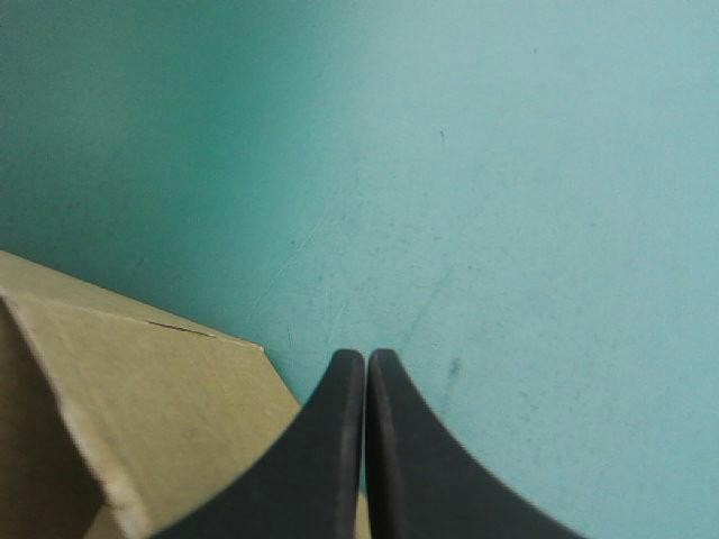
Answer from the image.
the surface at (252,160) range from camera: 13.8 in
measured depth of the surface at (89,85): 14.4 in
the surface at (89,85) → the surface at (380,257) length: 8.8 in
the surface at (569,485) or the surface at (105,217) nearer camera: the surface at (569,485)
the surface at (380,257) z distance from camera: 13.0 in
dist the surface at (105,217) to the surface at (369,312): 6.7 in
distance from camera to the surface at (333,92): 14.3 in
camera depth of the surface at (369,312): 12.7 in
